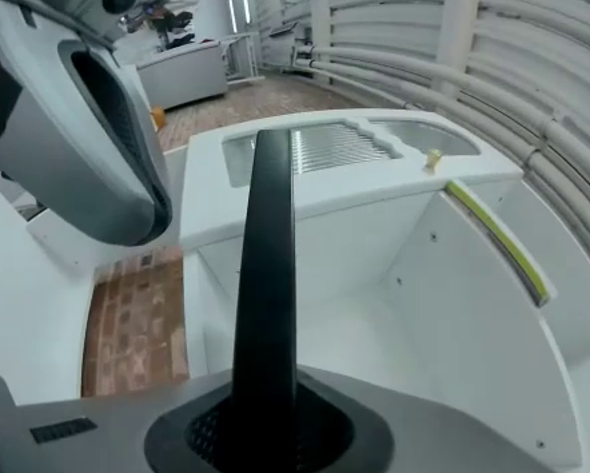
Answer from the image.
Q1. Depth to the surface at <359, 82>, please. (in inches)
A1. Roughly 60.2 inches.

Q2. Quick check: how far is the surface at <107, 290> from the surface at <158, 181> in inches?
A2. Roughly 28.4 inches.

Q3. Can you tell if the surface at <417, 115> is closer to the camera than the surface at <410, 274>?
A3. No.

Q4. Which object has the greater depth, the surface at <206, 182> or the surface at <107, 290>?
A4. The surface at <107, 290>.

